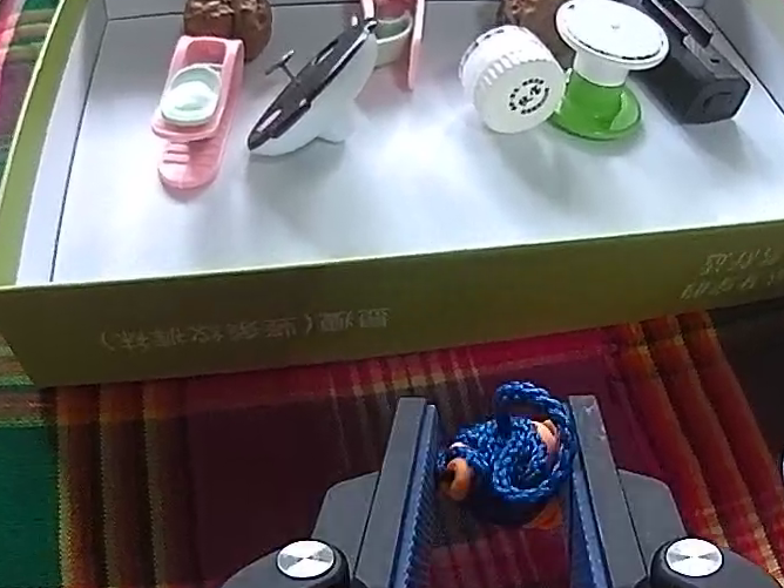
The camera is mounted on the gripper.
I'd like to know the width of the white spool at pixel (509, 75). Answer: For the white spool at pixel (509, 75), the width is 2.6 cm.
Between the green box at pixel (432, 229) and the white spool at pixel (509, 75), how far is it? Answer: A string stretched from the white spool at pixel (509, 75) to the green box at pixel (432, 229) would measure 4.8 cm.
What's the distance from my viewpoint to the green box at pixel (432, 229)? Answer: The range from the camera to the green box at pixel (432, 229) is 18.5 cm.
